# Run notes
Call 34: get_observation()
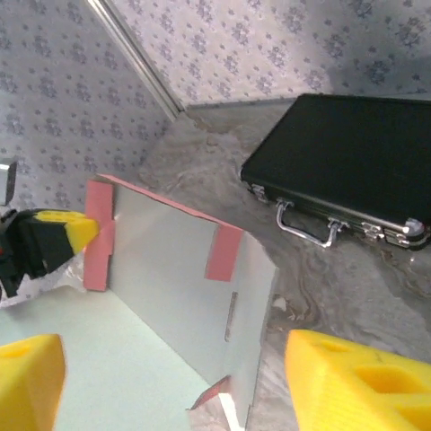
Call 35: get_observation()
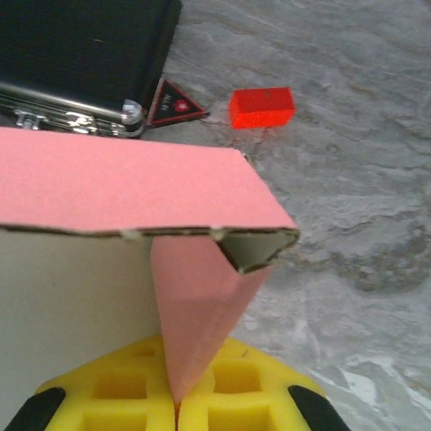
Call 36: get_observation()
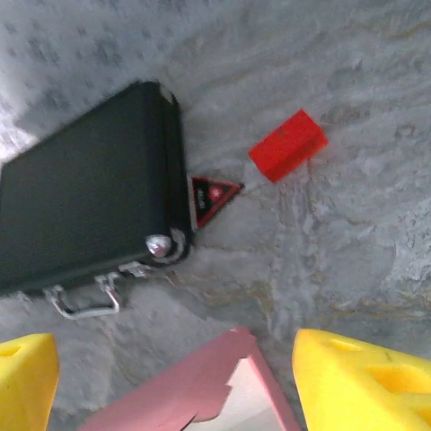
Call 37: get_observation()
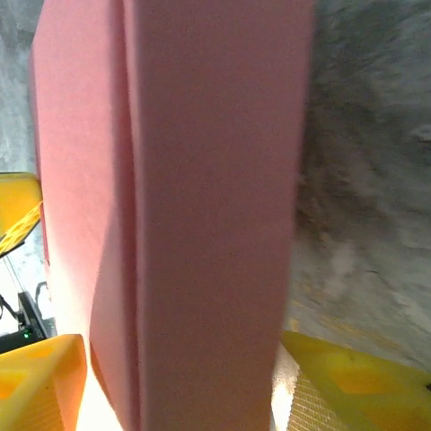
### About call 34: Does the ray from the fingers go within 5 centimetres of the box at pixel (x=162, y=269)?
no

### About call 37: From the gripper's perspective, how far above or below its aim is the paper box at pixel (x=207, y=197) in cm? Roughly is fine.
up: 5 centimetres

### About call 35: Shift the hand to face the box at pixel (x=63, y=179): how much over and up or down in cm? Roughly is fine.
left: 2 centimetres, then up: 5 centimetres

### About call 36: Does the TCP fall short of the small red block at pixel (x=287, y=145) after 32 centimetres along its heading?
no

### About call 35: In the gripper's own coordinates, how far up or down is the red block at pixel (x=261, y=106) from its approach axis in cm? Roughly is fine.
up: 2 centimetres

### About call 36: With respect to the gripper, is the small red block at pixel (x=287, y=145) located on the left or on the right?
right

